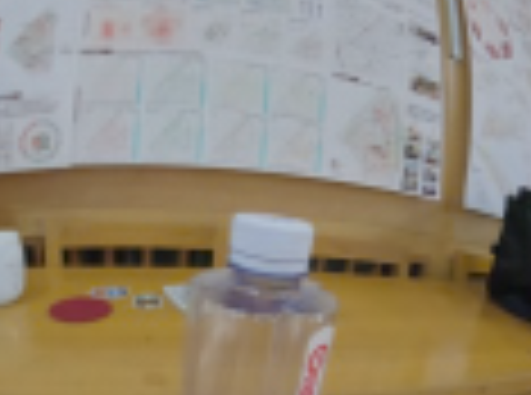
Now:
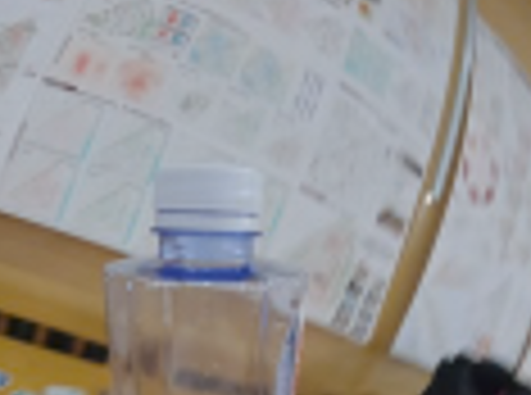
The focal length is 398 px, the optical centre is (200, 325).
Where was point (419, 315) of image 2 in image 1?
[481, 169]
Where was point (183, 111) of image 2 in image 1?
[210, 40]
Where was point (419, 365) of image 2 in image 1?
[494, 215]
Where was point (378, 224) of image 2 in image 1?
[414, 92]
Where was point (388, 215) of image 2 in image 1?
[420, 82]
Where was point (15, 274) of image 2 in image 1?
[111, 213]
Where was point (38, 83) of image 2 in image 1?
[77, 56]
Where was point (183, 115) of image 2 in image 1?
[211, 43]
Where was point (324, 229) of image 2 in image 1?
[367, 105]
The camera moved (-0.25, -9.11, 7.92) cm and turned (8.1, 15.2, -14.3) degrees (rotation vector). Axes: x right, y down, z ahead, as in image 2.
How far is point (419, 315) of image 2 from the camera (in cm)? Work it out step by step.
In image 1: (481, 169)
Lens distortion: too large to triangulate
Estimated depth ≈ 90.6 cm
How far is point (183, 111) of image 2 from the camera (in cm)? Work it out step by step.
In image 1: (210, 40)
Lens distortion: too large to triangulate
Estimated depth ≈ 61.5 cm
